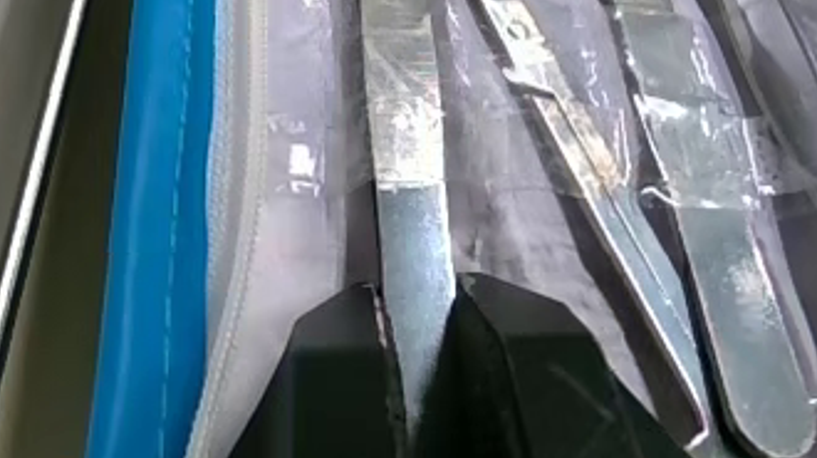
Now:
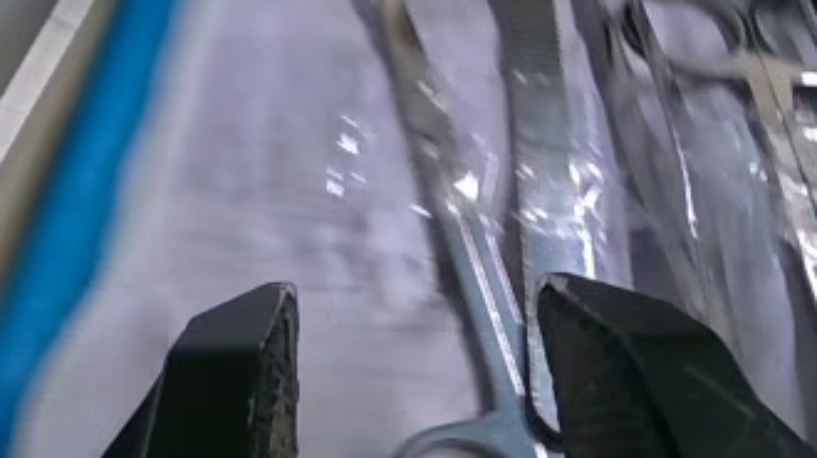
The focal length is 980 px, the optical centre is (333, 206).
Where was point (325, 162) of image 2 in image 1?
hidden
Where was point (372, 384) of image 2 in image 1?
hidden
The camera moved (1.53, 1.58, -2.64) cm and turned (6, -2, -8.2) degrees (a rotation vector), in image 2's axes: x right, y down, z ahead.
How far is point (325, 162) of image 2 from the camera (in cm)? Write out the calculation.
Same point in image 1: hidden, so can't triangulate
Depth ≈ 16.1 cm
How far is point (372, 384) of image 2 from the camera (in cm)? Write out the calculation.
Same point in image 1: hidden, so can't triangulate
Depth ≈ 13.5 cm
